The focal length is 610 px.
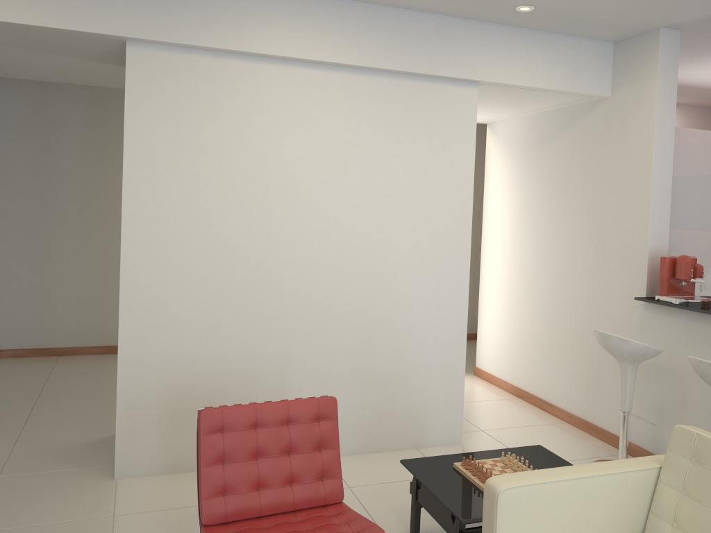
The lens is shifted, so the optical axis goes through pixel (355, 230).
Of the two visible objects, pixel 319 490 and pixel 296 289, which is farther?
pixel 296 289

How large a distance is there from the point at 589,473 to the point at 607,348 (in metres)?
1.87

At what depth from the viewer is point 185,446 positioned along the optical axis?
13.2 ft

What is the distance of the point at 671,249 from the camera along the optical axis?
4.84 meters

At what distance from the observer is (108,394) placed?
5601mm

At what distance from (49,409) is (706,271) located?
18.1ft

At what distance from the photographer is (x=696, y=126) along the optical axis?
7471 mm

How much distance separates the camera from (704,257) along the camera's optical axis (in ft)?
16.3

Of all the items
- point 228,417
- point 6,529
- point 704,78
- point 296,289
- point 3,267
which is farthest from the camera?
point 3,267

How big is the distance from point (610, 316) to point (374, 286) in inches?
77.3

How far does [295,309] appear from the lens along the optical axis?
13.9ft

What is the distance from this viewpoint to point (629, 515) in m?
2.55

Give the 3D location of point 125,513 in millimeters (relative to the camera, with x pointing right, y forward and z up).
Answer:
(-1304, 3483, -1605)

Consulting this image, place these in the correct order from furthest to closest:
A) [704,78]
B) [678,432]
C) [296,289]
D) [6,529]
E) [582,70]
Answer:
[704,78] → [582,70] → [296,289] → [6,529] → [678,432]

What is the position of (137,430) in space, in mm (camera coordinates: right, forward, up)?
(-1390, 3924, -1280)

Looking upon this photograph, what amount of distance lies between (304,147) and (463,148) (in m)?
1.23

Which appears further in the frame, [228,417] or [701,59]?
[701,59]

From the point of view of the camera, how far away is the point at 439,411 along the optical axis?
15.3 feet

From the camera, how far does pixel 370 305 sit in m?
4.42

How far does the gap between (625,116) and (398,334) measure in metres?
2.45

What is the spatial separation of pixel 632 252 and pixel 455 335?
1.50m

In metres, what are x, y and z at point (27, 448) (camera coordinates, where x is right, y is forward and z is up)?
(-2.31, 4.32, -1.54)

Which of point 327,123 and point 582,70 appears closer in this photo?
point 327,123
